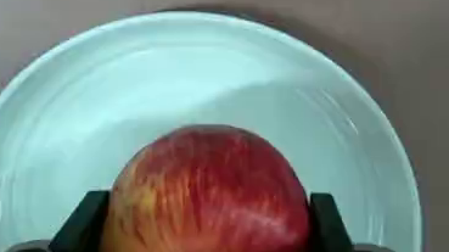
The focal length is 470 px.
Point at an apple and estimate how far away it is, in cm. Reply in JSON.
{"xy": [203, 245], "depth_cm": 11.7}
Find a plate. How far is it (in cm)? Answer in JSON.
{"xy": [133, 79], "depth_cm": 20.3}
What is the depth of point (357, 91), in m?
0.19
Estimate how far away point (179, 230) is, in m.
0.12
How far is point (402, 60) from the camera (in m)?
0.21
